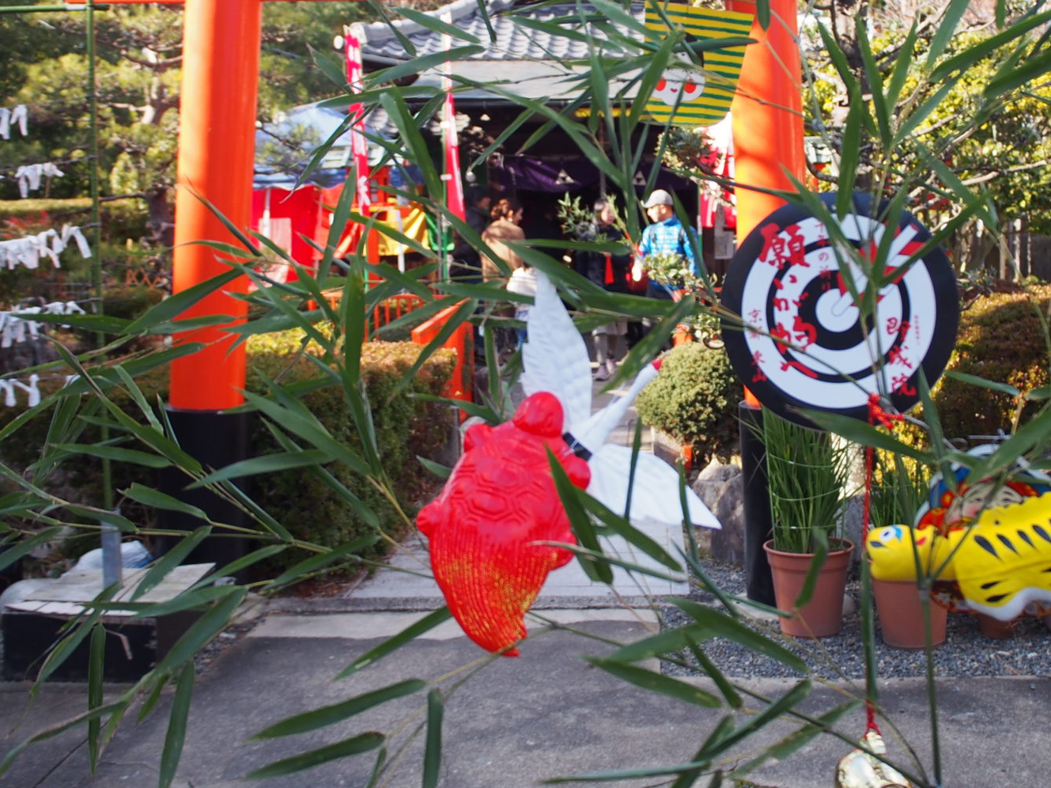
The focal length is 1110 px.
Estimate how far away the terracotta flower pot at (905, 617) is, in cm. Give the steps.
Opposite edges: (876, 613), (947, 613)
Real size: about 26.9 cm
Size in pixels = 947 - 876 = 71 px
Depth = focal length * real size / size in pixels = 1110 * 26.9 / 71 = 420.5 cm
